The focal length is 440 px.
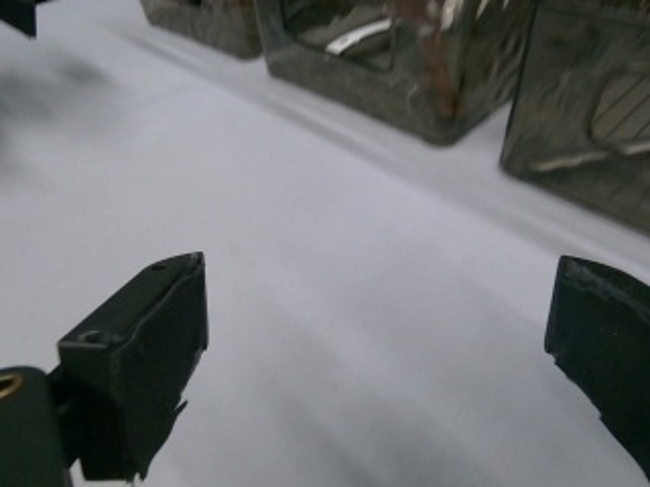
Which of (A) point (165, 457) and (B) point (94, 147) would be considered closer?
(A) point (165, 457)

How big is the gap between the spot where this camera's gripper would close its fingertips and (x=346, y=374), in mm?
48

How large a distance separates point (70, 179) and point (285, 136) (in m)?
0.12

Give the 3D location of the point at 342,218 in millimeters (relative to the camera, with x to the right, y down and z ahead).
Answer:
(8, -11, 197)

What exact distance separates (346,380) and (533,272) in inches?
3.23

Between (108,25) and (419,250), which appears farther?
(108,25)

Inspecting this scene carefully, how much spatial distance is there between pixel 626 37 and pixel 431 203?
0.09 metres

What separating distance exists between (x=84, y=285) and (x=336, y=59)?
16.9 cm

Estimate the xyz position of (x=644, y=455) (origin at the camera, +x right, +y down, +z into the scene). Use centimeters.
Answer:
(5.2, 3.4, 6.9)

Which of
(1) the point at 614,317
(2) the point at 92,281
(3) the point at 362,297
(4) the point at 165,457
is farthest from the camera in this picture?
(2) the point at 92,281

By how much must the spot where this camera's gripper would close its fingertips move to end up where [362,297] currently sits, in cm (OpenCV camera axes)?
(0.3, 1.2, 5.4)

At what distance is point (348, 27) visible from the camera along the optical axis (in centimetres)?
33.7

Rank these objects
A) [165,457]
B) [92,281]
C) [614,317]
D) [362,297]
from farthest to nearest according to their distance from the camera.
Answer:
[92,281]
[362,297]
[165,457]
[614,317]

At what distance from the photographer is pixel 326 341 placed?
0.508ft

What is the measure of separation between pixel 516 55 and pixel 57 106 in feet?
0.96

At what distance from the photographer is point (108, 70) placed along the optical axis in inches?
13.28

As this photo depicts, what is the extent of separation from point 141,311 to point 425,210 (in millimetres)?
147

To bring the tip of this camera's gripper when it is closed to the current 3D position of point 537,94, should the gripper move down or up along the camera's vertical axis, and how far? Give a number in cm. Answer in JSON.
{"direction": "up", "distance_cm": 6.8}

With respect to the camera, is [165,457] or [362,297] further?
[362,297]

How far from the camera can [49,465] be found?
0.152 ft

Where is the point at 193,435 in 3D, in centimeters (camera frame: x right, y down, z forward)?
(-4.1, 6.0, 13.7)

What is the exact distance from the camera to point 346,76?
9.56 inches

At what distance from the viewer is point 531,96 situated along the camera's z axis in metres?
0.17

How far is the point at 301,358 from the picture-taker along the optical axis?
0.498 ft

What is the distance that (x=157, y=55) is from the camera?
34.6 cm

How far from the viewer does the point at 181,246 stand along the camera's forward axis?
196 millimetres

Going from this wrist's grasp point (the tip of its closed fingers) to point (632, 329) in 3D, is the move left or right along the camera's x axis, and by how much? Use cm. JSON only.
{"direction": "right", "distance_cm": 4.0}
